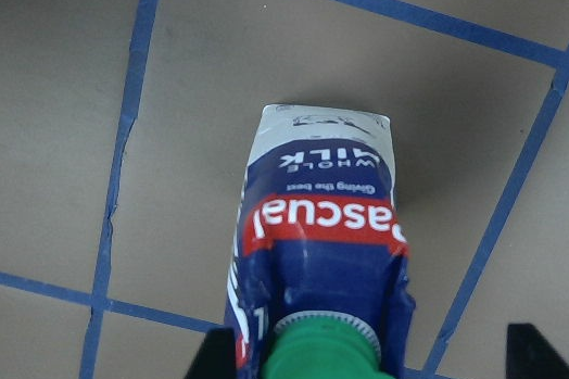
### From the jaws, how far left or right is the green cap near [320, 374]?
Maybe 14 mm to the left.

